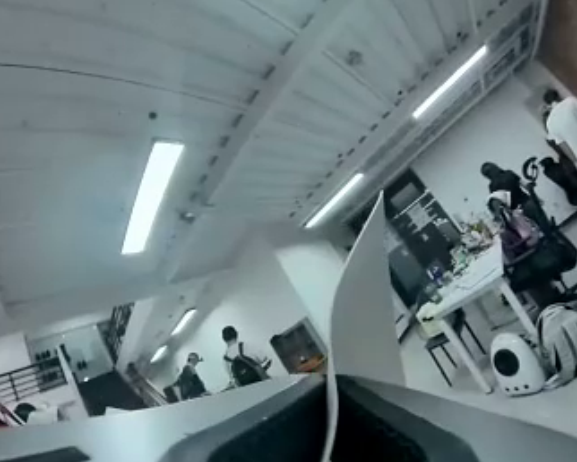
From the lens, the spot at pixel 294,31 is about 179.0 cm away.
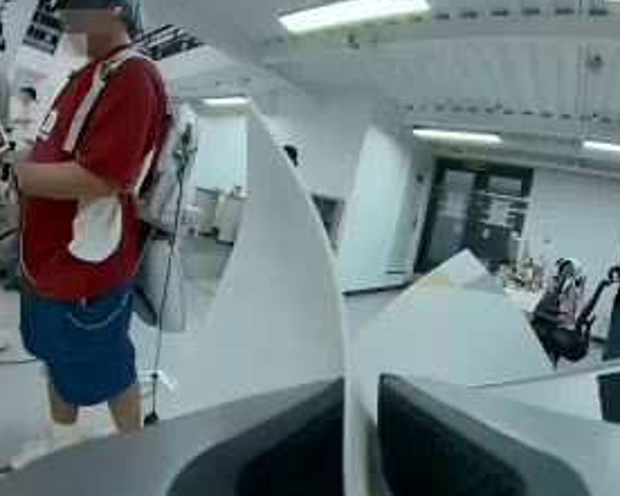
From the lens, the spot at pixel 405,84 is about 388.7 cm away.
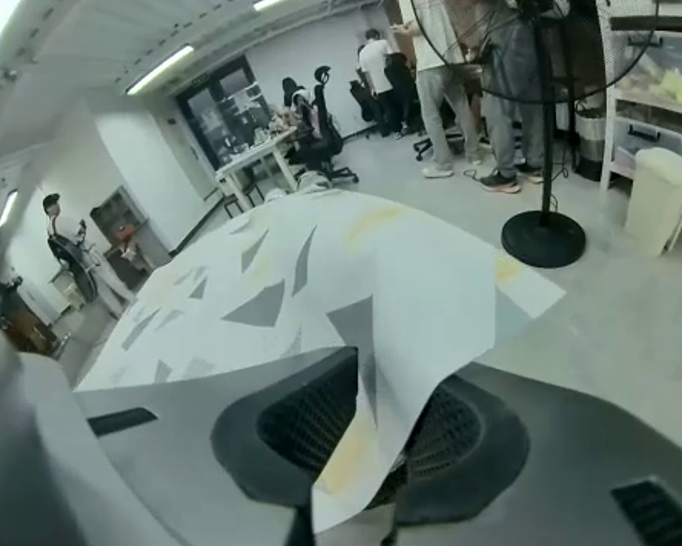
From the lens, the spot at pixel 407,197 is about 178.9 cm away.
